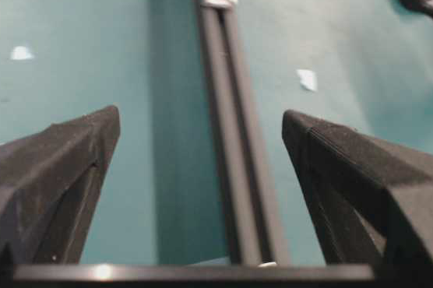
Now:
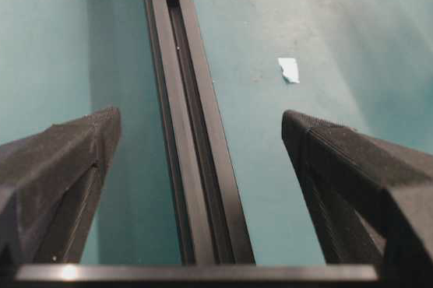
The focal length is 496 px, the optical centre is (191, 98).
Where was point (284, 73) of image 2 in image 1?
[303, 82]
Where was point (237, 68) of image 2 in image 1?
[265, 76]
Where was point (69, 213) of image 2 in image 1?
on the gripper
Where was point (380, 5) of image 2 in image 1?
[387, 33]
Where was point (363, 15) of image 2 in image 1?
[372, 41]
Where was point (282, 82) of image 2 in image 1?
[301, 89]
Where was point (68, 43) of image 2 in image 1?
[131, 45]
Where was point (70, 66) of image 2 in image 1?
[133, 63]
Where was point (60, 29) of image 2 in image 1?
[125, 34]
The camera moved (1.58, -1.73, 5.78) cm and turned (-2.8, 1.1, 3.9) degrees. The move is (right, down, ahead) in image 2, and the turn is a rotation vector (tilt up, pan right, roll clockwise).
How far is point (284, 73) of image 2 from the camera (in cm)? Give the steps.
In image 1: (303, 82)
Lens distortion: small
Without the rotation = (303, 82) rotated by (2.8, -1.1, -3.9) degrees = (291, 51)
Parallax in y = 51 - 73 = -22 px
Pixels from centre = 51 - 98 = -47 px
Depth = (focal length * move down - pixels from centre * move ahead) / parallax = (496 * (-1.73) - (-47) * 5.78) / (-22) = (-858.08 - (-271.66)) / (-22) = -586.42 / (-22) = 26.7 cm
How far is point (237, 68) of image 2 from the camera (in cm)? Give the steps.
In image 1: (265, 76)
Lens distortion: small
Without the rotation = (265, 76) rotated by (2.8, -1.1, -3.9) degrees = (253, 47)
Parallax in y = 47 - 68 = -21 px
Pixels from centre = 47 - 98 = -51 px
Depth = (focal length * move down - pixels from centre * move ahead) / parallax = (496 * (-1.73) - (-51) * 5.78) / (-21) = (-858.08 - (-294.78)) / (-21) = -563.3 / (-21) = 26.8 cm
